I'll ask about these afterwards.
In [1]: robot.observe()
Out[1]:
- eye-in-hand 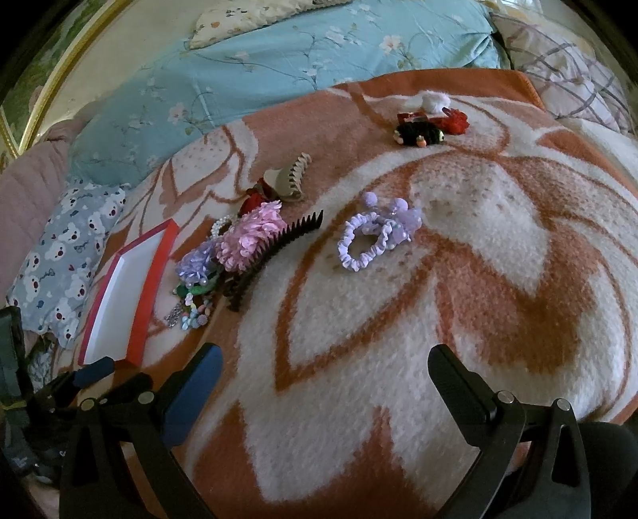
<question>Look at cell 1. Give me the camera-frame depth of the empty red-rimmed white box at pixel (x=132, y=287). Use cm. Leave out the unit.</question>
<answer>35.9</answer>
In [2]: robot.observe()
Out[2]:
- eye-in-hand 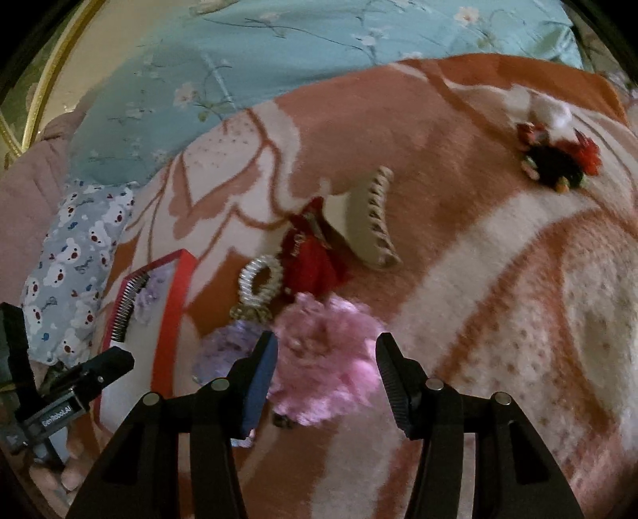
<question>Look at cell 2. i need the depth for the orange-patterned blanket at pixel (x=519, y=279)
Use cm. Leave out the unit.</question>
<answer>12.9</answer>
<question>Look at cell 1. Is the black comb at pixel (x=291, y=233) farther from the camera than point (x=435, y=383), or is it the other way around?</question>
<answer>black comb at pixel (x=291, y=233)</answer>
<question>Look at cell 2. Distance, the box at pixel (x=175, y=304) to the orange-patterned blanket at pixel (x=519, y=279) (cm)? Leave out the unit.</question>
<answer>35.1</answer>
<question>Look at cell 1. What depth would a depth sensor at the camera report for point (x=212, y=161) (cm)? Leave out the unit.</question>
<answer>49.9</answer>
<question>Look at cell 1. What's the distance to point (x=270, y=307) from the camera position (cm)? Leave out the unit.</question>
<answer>21.2</answer>
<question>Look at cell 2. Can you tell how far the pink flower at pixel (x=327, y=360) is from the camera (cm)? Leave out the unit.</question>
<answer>12.6</answer>
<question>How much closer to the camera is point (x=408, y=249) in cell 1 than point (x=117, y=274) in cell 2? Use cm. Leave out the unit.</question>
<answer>24.9</answer>
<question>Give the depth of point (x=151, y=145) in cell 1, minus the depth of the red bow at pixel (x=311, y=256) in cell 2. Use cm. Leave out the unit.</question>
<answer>29.5</answer>
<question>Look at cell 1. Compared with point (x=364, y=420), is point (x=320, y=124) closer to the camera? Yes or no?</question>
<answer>no</answer>
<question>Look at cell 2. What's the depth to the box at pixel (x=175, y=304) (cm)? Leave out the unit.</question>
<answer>27.1</answer>
